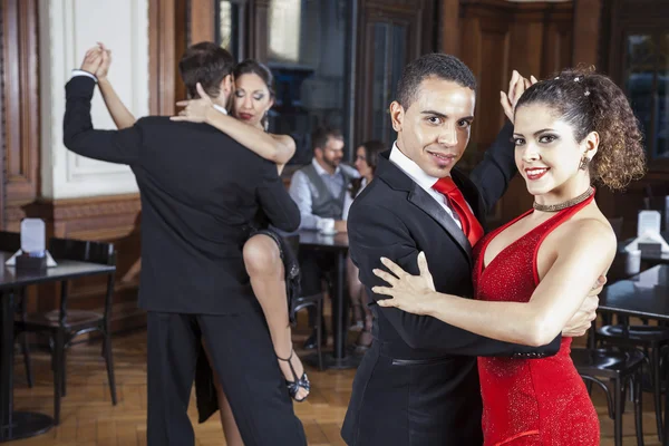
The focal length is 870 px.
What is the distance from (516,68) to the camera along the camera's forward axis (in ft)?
31.7

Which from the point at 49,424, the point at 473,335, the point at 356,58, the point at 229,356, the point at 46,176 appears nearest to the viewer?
the point at 473,335

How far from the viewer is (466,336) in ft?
5.17

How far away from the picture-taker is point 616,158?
1.65 meters

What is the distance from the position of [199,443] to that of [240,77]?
1720 millimetres

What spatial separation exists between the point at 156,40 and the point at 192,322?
353cm

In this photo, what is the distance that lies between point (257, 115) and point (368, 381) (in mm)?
1573

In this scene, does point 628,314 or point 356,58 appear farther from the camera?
point 356,58

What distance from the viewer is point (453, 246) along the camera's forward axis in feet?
5.78

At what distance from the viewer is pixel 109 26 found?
5684mm

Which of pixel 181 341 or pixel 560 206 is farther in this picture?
pixel 181 341

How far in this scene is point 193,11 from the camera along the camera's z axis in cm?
611

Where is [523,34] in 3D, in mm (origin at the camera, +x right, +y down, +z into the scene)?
(2078, -2078, 9555)

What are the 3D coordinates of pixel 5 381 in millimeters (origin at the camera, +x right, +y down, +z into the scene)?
(-1508, 727, 3979)

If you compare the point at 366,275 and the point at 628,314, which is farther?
the point at 628,314

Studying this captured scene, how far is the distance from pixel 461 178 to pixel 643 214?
10.4 feet

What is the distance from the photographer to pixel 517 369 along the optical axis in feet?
5.43

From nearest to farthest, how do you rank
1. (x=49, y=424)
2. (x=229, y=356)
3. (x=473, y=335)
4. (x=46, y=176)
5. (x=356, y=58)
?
(x=473, y=335), (x=229, y=356), (x=49, y=424), (x=46, y=176), (x=356, y=58)

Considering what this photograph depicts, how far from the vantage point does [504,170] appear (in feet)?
7.49

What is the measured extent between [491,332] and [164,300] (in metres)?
1.61

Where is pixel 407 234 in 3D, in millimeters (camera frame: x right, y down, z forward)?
(144, 23, 1715)

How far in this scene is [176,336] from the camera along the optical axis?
2.94m

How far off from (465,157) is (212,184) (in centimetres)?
651
